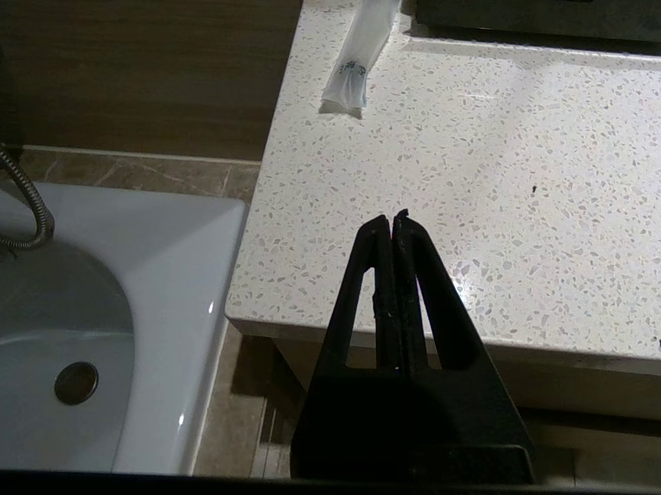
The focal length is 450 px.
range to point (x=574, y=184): 297 mm
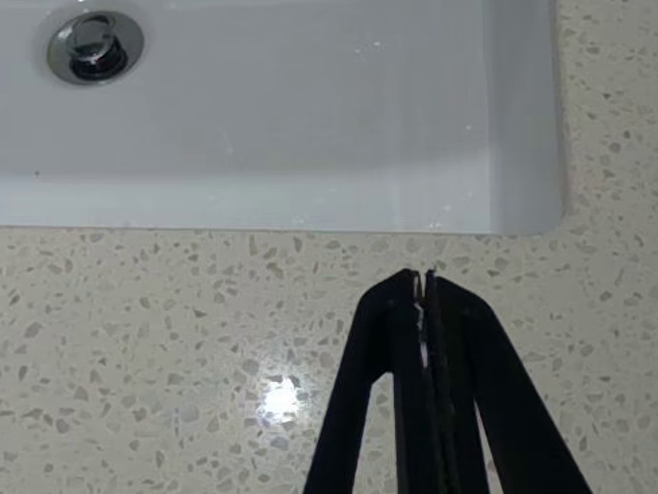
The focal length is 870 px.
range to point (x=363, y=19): 481 mm
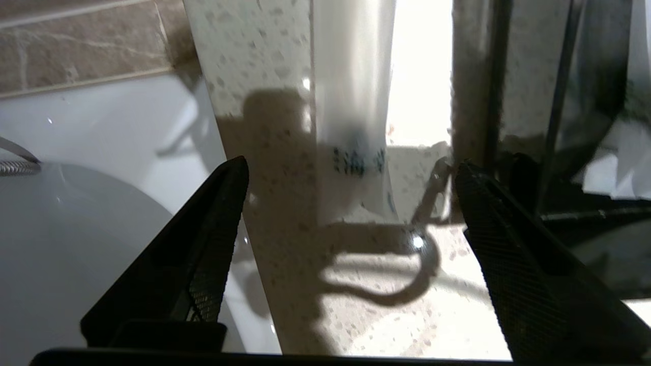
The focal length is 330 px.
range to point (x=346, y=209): 134 mm
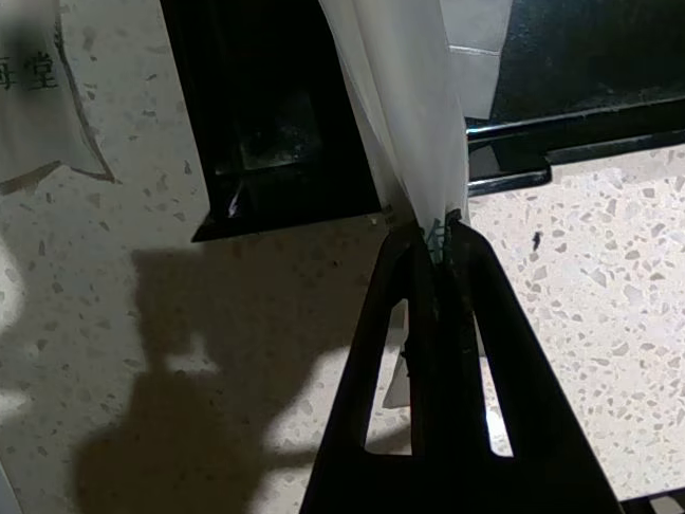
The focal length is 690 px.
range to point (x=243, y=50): 189 mm
